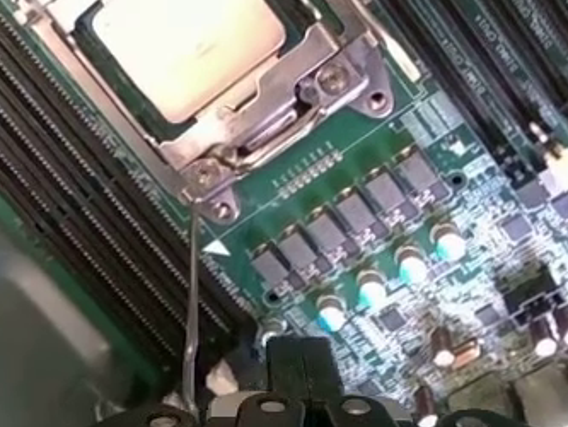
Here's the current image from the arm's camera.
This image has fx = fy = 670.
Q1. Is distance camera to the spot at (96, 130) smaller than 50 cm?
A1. Yes.

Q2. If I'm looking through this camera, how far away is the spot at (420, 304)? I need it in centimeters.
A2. 21.2 cm.

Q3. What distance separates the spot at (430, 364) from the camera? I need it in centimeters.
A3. 22.0 cm.

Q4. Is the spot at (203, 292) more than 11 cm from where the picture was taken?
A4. Yes.

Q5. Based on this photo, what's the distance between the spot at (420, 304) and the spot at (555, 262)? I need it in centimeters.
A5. 4.1 cm.

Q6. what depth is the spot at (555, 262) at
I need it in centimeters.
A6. 20.2 cm.

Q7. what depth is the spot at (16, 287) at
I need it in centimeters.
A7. 21.5 cm.

